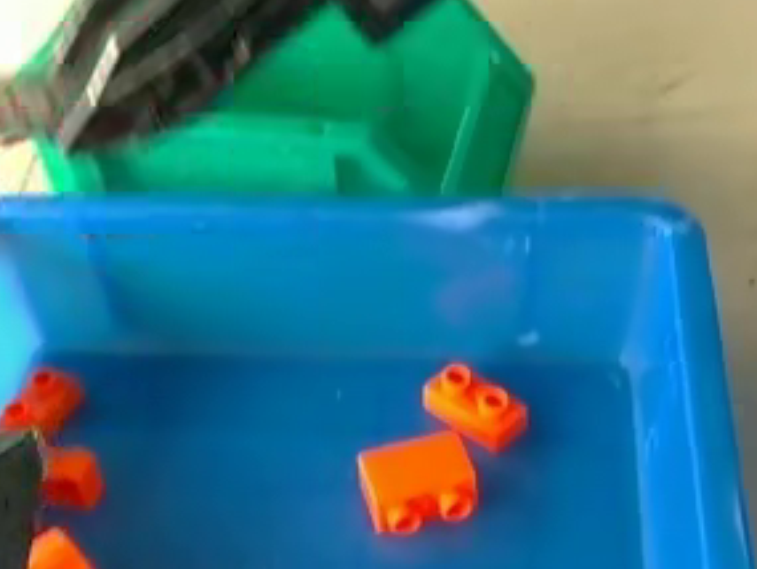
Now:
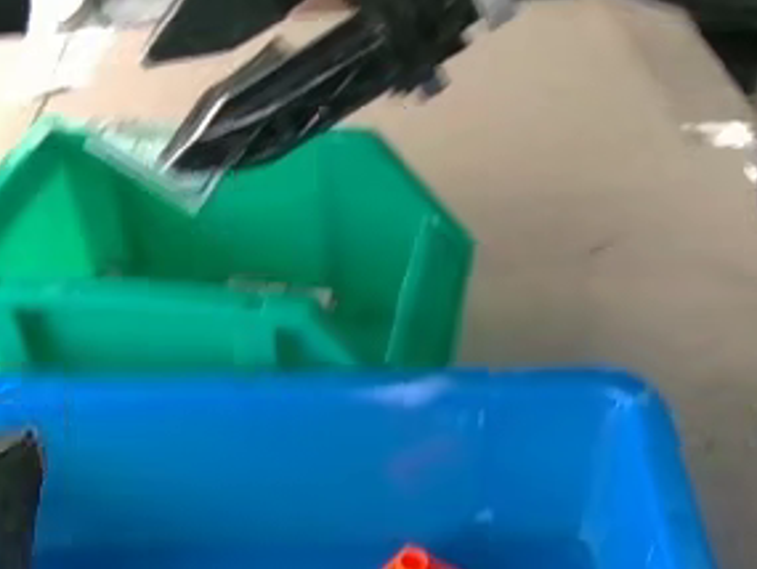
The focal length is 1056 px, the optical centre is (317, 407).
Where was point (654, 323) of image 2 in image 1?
[710, 162]
